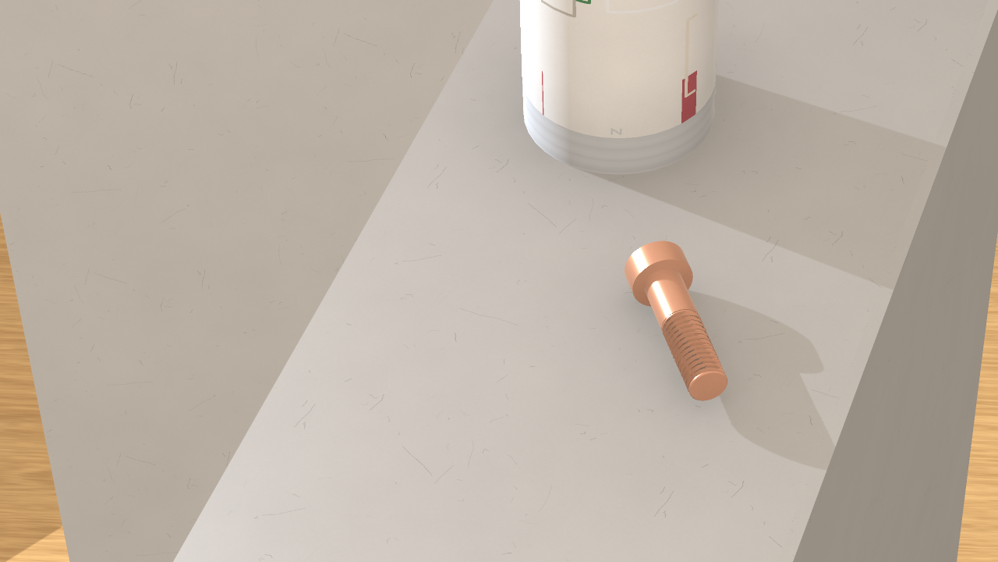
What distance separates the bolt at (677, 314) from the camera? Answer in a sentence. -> That's 83.3 centimeters.
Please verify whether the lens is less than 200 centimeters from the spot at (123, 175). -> yes
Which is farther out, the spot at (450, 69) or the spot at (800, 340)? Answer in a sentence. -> It's the spot at (450, 69).
